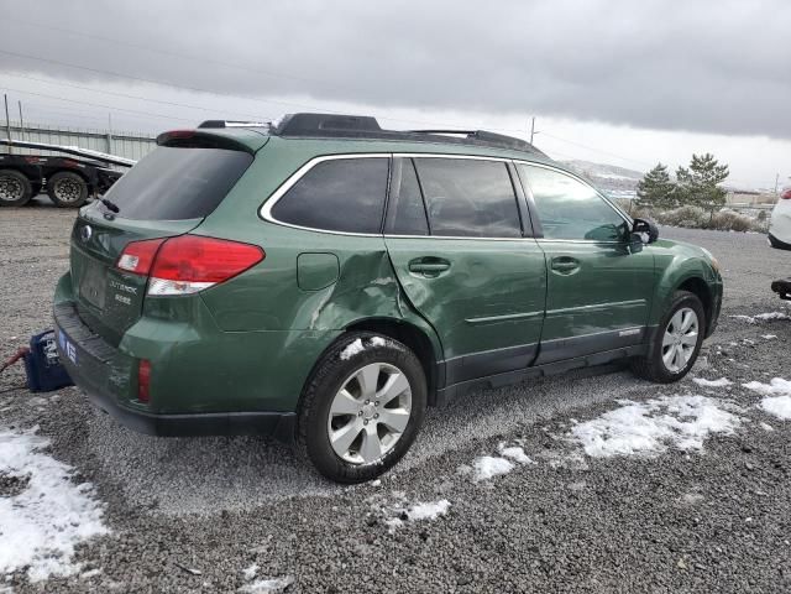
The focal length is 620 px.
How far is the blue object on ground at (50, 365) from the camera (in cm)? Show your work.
Opposite edges: (33, 334), (54, 391)
True span: about 34.1 cm
Apparent span = sqrt((54 - 33)^2 + (391 - 334)^2) = 61 px
Depth = focal length * true span / apparent span = 620 * 34.1 / 61 = 346.6 cm
